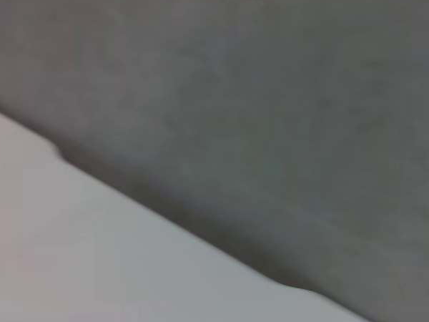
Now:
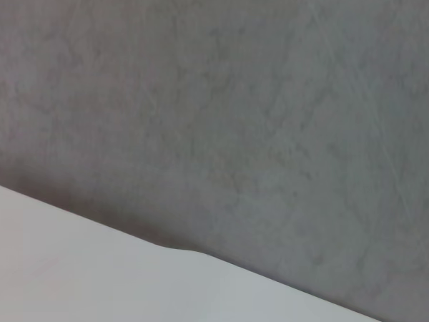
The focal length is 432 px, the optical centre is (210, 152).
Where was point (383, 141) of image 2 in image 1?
out of view
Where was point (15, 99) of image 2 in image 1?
[144, 112]
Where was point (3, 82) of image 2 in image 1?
[134, 95]
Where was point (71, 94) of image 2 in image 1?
[199, 115]
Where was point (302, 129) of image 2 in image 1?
out of view
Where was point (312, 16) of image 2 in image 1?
out of view
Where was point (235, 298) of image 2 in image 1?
out of view
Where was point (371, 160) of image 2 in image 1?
out of view
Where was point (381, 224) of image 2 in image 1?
out of view
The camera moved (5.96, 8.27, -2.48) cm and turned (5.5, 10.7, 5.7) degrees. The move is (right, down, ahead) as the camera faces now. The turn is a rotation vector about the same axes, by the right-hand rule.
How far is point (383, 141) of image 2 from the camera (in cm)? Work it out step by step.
Match in image 1: out of view, so can't triangulate
Depth ≈ 45.7 cm
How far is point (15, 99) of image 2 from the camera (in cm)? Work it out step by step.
Match in image 1: (144, 112)
Lens distortion: small
With the camera's turn undone = (144, 112) rotated by (-5.5, -10.7, -5.7) degrees = (57, 164)
Shift in y = 164 - 99 = 65 px
Pixels from centre = 164 - 152 = 12 px
Depth = (focal length · move down - pixels from centre · move ahead) / shift = (432 · 8.27 - 12 · (-2.48)) / 65 = (3572.64 - (-29.76)) / 65 = 3602.4 / 65 = 55.4 cm
